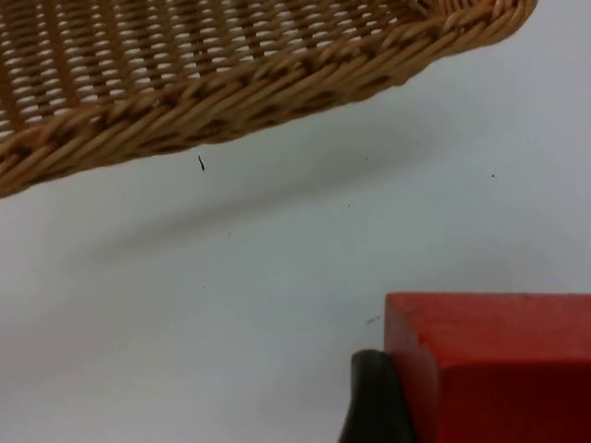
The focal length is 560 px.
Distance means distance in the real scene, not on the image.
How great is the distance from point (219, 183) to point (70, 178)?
11.5 cm

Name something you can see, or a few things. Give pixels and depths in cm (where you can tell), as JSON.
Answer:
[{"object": "basket", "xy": [232, 102]}, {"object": "block", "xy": [489, 370], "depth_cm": 8.7}]

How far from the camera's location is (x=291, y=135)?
0.490 metres

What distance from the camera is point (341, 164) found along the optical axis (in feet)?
1.596

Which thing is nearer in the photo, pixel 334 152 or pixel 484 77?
pixel 334 152

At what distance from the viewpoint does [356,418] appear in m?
0.082

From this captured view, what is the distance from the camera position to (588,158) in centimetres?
52.6

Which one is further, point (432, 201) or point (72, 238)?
point (432, 201)

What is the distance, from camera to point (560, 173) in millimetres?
515

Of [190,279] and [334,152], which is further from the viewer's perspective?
[334,152]

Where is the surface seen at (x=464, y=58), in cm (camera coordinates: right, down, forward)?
(16.5, -17.3, 55.0)

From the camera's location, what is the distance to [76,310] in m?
0.410

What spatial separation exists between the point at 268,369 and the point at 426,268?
6.05 inches

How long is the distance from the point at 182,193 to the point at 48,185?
10.2 centimetres

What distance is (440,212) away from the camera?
482mm

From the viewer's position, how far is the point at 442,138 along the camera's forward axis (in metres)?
0.511

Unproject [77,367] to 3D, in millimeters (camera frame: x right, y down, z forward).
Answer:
(-151, 91, 395)

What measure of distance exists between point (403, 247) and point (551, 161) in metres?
0.174
